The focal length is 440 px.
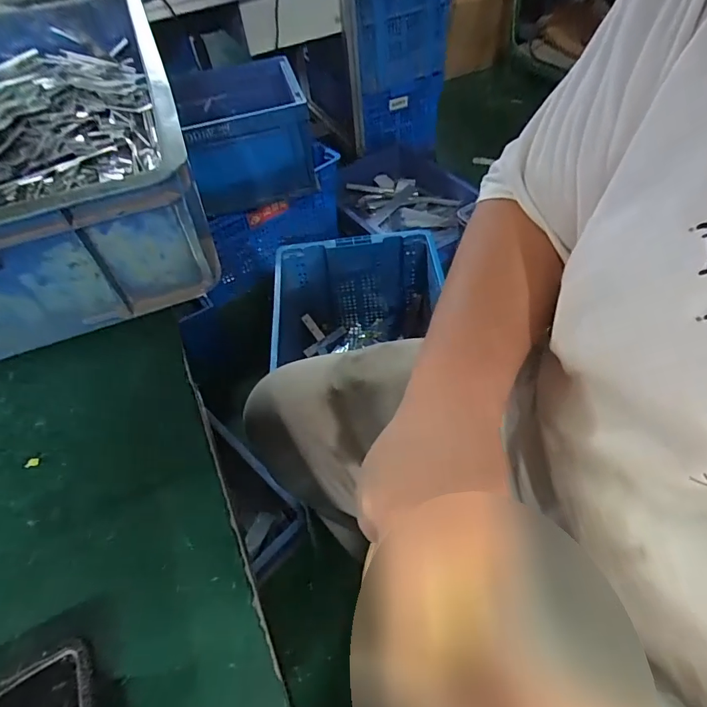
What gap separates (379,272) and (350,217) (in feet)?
1.504

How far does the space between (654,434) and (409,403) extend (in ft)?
0.443

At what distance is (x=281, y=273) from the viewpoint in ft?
3.891

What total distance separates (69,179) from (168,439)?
0.454 meters

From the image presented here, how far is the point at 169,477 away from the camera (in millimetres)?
303

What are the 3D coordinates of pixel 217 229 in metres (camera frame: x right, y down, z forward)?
(-0.420, -0.383, 1.354)

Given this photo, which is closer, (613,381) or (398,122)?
(613,381)

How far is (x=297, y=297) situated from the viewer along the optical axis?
4.113ft

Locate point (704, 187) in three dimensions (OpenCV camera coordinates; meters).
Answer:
(0.142, -0.067, 0.177)

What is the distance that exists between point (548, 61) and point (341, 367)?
2520mm

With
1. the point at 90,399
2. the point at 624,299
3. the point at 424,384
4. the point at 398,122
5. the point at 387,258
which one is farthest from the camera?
the point at 398,122

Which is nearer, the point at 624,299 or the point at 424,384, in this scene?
the point at 624,299

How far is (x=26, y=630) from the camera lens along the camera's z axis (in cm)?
25.4

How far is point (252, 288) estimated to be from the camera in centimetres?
160.2

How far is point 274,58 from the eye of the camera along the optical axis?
4.514ft

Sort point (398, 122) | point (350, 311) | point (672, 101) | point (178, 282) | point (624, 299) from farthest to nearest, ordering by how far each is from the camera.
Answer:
point (398, 122) > point (350, 311) > point (178, 282) > point (624, 299) > point (672, 101)

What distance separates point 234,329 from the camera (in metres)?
1.608

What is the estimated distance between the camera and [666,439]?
20.5cm

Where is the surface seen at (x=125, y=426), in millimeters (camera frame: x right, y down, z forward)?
(-171, 55, 329)

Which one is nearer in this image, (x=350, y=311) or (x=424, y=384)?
(x=424, y=384)

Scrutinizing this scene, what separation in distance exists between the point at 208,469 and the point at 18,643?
0.442 ft

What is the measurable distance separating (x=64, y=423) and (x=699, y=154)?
0.420 m

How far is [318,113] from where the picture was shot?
1991mm
